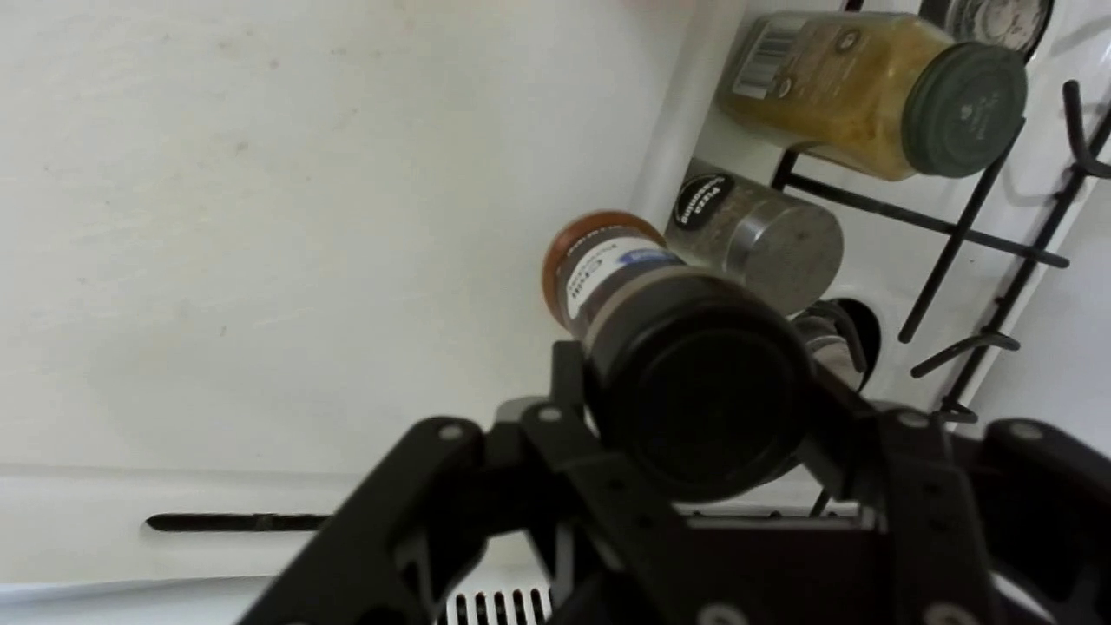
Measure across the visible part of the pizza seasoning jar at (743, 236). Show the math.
Actual size ≈ 7.1 cm
Opposite edges: (672, 207), (835, 274)
Size in pixels = √((835 - 672)² + (274 - 207)²) = 176 px
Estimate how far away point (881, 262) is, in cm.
41.1
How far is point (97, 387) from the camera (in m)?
0.22
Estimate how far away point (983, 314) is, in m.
0.45
